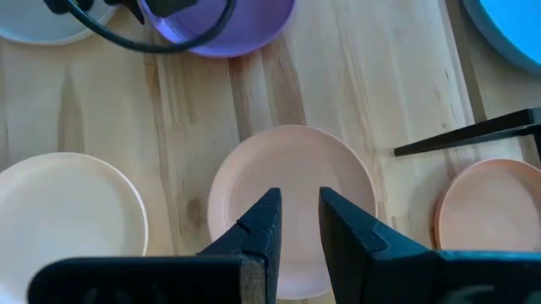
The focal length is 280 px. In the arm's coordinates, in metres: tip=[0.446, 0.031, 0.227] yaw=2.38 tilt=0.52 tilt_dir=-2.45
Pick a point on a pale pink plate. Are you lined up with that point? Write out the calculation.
Pale pink plate: at (291, 203)
Going straight down, the gripper lands at: (272, 198)
Gap right in the image ~ 0.024 m
Gap up in the image ~ -0.006 m
Image right, in the arm's axes = (cos(yaw), sin(yaw)) = (cos(2.38), sin(2.38)) = (-0.724, 0.690)
Image up, in the arm's axes = (-sin(yaw), cos(yaw)) = (-0.690, -0.724)
Move = gap right * image right + gap up * image up = 0.024 * (-0.724, 0.690) + (-0.006) * (-0.690, -0.724) = (-0.013, 0.021) m
New position = tip + move = (0.446, 0.031) + (-0.013, 0.021) = (0.433, 0.052) m
Distance to move = sqrt((-0.013)**2 + 0.021**2) = 0.025 m
Lined up (within 0.02 m)? 0.025 >= 0.02, so no
